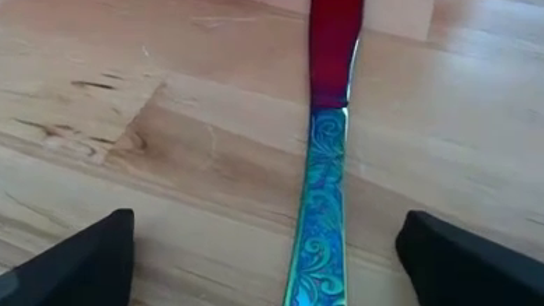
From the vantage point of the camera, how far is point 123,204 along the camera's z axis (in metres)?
0.115

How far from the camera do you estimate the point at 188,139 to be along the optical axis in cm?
13.0

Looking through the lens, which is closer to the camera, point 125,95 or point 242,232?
point 242,232

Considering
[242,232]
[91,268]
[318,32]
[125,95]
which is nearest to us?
[91,268]

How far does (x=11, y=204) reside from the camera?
11.2 cm

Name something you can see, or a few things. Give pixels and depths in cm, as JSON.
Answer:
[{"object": "knife", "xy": [320, 228], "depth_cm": 11.3}]

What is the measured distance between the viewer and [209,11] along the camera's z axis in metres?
0.170

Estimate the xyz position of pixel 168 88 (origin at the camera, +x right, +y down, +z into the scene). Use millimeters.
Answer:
(-33, -21, 143)

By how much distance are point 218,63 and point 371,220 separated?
72mm

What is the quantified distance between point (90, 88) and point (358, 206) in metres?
0.089

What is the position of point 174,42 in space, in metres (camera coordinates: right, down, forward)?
(-0.035, -0.039, 0.157)

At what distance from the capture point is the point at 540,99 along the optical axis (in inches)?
5.96

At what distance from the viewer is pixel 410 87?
5.95 inches

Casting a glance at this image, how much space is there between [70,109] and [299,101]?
0.232 ft

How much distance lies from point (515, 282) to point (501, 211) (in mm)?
52

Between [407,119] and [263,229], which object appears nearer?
[263,229]

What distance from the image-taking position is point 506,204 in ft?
0.410

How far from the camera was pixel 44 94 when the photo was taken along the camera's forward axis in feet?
0.449
